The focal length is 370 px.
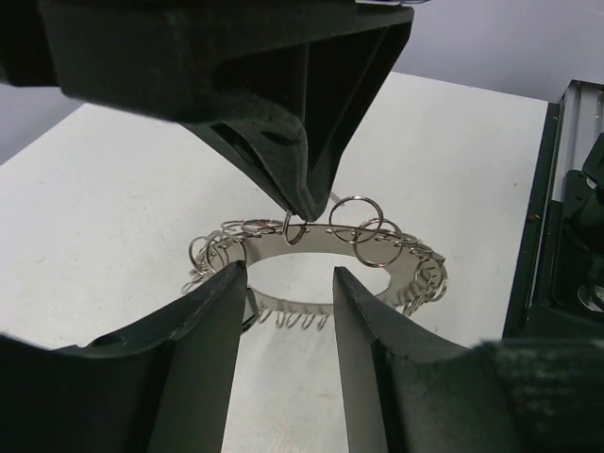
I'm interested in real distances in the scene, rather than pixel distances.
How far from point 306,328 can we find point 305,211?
25.1 cm

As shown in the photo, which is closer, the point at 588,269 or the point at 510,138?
the point at 588,269

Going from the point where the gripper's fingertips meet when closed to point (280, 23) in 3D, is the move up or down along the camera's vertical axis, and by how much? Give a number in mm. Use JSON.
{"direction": "up", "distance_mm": 47}

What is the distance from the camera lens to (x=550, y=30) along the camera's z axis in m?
0.525

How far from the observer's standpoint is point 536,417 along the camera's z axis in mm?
30

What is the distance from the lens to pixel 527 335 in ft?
1.129

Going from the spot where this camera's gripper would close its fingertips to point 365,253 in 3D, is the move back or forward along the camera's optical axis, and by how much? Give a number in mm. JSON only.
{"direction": "forward", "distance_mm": 19}

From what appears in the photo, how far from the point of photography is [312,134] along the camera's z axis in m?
0.115

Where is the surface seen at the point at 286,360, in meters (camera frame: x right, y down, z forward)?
(-0.013, 0.121, 0.346)

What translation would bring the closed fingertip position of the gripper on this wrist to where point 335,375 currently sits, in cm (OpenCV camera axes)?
(3.7, 11.3, 18.6)

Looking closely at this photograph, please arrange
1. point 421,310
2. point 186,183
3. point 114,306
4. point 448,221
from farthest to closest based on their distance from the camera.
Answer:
point 186,183
point 448,221
point 114,306
point 421,310

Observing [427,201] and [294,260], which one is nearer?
[294,260]

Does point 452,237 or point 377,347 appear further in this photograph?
point 452,237

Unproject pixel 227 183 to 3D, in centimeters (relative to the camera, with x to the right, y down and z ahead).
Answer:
(-9.6, -6.3, 49.5)

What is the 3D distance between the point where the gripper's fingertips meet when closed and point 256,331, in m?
0.235

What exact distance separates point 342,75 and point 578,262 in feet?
1.295

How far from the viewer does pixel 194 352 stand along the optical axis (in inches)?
3.25

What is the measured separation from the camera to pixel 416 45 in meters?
0.623

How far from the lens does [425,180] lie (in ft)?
1.544

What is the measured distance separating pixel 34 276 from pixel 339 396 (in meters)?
0.371

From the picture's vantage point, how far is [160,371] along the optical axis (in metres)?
0.064

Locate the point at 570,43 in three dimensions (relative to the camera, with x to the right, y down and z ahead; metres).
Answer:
(0.388, -0.268, 0.526)

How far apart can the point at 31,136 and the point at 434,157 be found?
0.634 m

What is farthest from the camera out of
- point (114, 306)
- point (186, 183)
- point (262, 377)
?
point (186, 183)

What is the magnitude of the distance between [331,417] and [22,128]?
2.077 ft

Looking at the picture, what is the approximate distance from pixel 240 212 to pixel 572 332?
0.369m

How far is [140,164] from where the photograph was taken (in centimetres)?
53.4
